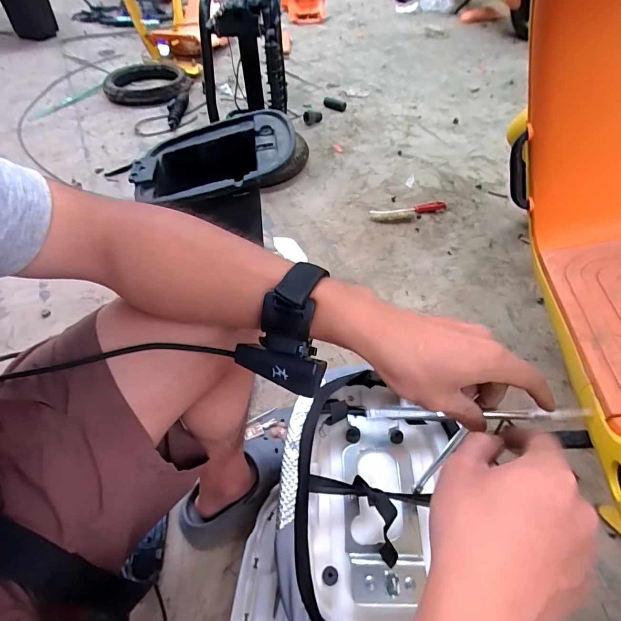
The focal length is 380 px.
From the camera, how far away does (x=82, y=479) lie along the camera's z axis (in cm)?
33.2

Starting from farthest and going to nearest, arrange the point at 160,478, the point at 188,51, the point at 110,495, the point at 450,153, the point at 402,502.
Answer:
the point at 188,51
the point at 450,153
the point at 402,502
the point at 160,478
the point at 110,495

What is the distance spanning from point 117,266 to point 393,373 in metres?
0.213

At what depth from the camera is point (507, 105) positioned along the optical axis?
4.804 feet

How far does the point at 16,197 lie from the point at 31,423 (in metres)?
0.180

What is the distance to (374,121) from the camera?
137.1 cm

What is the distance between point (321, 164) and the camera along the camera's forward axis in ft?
3.974

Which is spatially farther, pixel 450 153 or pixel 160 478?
pixel 450 153

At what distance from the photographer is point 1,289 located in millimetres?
907

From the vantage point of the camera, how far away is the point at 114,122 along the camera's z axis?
1319 mm

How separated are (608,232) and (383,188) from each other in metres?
0.623

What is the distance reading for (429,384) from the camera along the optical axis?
0.259 m

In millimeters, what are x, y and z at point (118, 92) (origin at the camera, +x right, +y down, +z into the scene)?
(-694, -789, 1383)

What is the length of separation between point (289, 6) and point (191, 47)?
1.680ft

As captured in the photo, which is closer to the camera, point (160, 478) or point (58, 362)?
point (58, 362)

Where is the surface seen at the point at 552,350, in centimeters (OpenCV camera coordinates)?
(50.1, 8.3, 79.3)

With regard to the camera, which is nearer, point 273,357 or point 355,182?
point 273,357

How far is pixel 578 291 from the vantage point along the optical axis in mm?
614

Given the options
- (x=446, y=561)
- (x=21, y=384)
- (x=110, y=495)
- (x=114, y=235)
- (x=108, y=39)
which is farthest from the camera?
(x=108, y=39)

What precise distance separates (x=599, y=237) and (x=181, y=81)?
1.414 metres

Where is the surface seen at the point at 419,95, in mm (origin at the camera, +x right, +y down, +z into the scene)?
(426, -843, 1501)

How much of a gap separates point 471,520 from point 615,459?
385 millimetres

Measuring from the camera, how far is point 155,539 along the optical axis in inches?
22.31
